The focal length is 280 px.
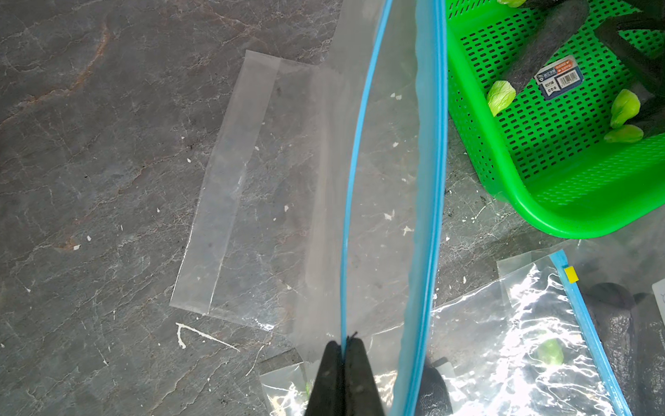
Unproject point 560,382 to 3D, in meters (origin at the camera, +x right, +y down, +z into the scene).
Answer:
(0.223, 0.159, 0.262)

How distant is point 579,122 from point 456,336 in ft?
0.869

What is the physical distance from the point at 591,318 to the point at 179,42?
0.506m

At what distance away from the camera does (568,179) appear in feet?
0.922

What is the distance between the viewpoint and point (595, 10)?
312 millimetres

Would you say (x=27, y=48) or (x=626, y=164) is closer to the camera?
(x=626, y=164)

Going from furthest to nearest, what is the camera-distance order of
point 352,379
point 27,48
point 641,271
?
1. point 27,48
2. point 641,271
3. point 352,379

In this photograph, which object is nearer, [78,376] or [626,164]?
[626,164]

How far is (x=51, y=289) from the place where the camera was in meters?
0.293

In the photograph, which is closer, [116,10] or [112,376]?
[112,376]

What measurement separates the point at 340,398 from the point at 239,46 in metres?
0.338

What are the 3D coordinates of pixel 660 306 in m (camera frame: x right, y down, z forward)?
(0.326, 0.092, 0.261)

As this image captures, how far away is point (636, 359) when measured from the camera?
0.853 feet

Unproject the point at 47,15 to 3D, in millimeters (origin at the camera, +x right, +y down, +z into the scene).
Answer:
(-310, -196, 312)

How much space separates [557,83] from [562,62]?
0.025m

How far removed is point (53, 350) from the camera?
289 millimetres

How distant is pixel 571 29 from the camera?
0.282 m

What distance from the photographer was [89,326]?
291 millimetres

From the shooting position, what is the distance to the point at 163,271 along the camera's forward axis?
295mm

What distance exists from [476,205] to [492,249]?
4.8 cm

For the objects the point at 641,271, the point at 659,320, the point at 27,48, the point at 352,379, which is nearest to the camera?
the point at 352,379

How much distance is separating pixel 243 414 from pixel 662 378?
0.415 meters

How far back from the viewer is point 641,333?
10.25 inches
